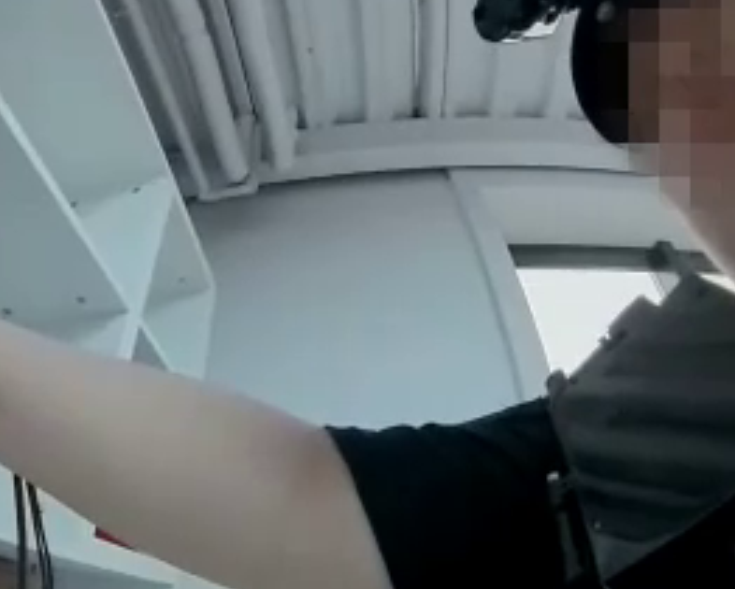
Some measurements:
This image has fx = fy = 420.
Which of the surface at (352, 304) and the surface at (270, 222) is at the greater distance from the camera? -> the surface at (270, 222)
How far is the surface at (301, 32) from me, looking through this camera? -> 1.49 m
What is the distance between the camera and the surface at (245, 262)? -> 1.45 m
